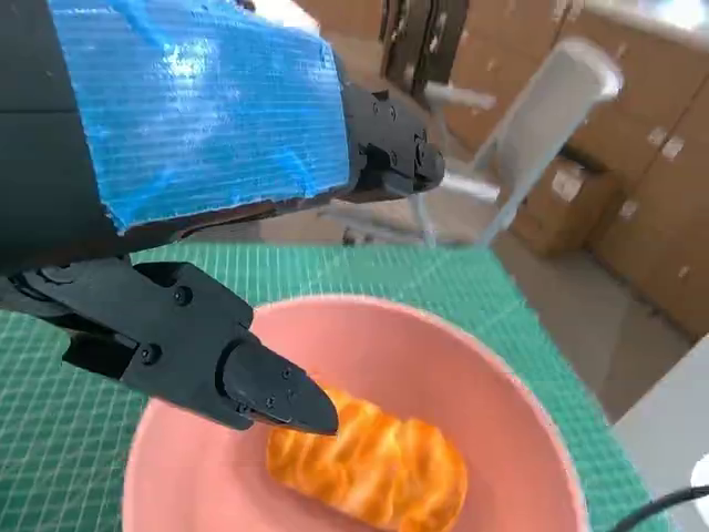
Estimate the real-world distance between the bowl near <504, 388> and the bread near <371, 463>. Measure in centimetres. Reply in plain English.
=> Close to 8.4 centimeters.
What's the straight distance from the point at <329, 471> over to the point at <198, 246>? Measure in centimetres. Reply in plain English.
=> Somewhere around 28.1 centimeters.
Depth to the bread near <371, 463>, please. Measure in centimetres. Reply in plain English.
=> Depth: 23.1 centimeters.
distance camera the bowl near <504, 388>
Measure in centimetres. Reply in plain English.
=> It's about 24.1 centimeters away.
